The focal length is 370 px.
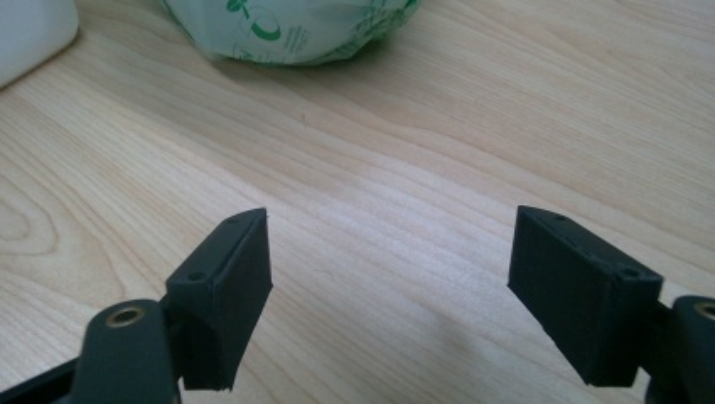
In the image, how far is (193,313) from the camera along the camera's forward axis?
64 mm

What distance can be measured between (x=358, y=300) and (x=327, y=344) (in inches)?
0.69

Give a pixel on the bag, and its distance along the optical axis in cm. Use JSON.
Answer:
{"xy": [290, 29], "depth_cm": 14.4}

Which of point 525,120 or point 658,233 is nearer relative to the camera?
point 658,233

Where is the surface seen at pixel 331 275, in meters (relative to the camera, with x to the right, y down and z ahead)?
(-0.009, 0.026, 0.131)

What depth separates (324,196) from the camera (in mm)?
148

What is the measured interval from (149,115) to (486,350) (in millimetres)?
173

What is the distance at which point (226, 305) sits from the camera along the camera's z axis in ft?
0.22

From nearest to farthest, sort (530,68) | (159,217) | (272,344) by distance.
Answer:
(272,344)
(159,217)
(530,68)

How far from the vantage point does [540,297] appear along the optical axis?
8.4cm

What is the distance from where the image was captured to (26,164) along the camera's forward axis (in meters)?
0.15

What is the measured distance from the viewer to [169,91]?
0.585ft

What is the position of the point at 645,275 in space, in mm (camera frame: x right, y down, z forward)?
(50, 13, 63)

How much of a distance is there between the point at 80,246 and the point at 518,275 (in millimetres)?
150

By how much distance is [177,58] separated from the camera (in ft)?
0.63

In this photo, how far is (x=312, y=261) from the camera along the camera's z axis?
13.4 centimetres

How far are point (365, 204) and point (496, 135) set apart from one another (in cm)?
7.1

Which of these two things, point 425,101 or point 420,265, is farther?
point 425,101

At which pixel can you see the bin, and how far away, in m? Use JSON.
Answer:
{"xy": [34, 32], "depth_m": 0.174}
